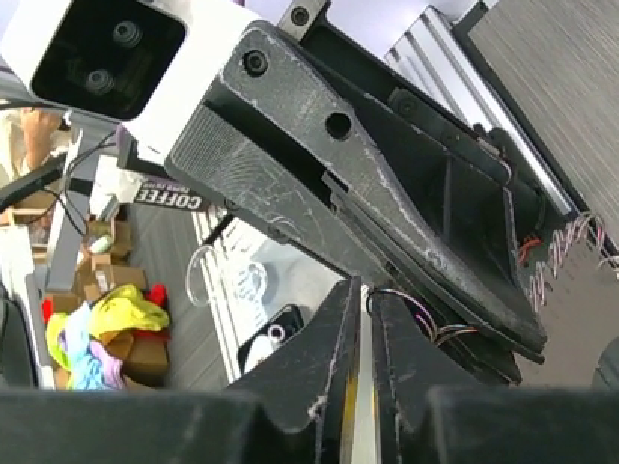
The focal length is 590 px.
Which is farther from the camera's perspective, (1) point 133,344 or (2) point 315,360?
(1) point 133,344

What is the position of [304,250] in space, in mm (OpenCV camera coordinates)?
(-1, 6, 178)

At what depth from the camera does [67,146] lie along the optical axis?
0.724m

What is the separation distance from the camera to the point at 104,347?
2577 mm

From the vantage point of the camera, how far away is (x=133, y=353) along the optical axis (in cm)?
262.3

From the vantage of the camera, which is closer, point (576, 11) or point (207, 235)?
point (576, 11)

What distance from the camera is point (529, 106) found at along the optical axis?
59.6 centimetres

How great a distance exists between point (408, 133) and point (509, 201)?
0.041 m

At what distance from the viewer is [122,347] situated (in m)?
2.614

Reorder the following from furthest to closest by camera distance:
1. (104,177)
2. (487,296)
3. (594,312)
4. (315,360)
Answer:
(104,177) > (594,312) > (487,296) > (315,360)

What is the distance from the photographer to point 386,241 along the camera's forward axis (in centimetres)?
15.6

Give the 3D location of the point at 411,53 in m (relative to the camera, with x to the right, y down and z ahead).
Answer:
(0.131, -0.228, 0.742)

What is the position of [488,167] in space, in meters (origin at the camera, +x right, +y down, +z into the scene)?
(0.062, -0.022, 0.199)

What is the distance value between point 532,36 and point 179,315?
2.325 meters

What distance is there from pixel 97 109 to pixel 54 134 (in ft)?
1.826

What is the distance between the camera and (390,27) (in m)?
0.743

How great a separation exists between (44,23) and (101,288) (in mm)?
2924

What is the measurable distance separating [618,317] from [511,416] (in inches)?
20.62

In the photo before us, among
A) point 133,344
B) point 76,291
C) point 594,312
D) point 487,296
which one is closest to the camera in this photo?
point 487,296

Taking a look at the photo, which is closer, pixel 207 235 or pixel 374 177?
pixel 374 177

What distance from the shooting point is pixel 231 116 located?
185 millimetres

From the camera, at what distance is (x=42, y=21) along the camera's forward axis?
0.575 ft

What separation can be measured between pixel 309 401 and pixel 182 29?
6.07 inches
